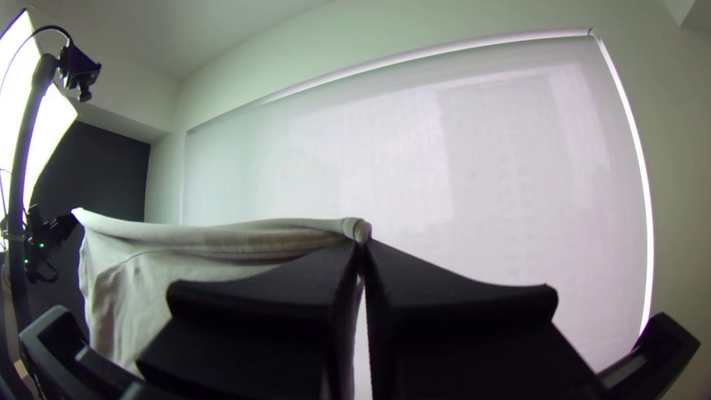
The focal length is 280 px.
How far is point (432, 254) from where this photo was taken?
0.700 m

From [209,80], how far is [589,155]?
1.512m

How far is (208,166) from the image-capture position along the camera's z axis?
1.082 metres

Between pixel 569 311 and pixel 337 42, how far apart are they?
1.066 meters

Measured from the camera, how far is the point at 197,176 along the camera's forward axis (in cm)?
111.5

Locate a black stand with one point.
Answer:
[25,150]

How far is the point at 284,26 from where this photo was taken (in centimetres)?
88.8

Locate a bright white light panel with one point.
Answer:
[53,125]

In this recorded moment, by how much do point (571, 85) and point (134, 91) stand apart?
6.314 ft

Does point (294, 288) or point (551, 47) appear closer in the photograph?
point (294, 288)

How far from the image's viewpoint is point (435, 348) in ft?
0.127

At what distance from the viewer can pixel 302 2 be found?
800 mm

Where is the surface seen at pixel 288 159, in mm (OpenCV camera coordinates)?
(-220, -130, 888)

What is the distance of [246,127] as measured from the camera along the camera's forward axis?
0.993 metres

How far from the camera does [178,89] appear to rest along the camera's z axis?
128.6cm

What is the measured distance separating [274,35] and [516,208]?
102.9 cm

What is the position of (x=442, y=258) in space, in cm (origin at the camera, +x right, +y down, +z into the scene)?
(22.6, 15.7, 69.1)

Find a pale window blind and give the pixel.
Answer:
(501, 167)

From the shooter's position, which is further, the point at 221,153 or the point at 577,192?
the point at 221,153

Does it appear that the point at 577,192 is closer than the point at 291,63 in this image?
Yes
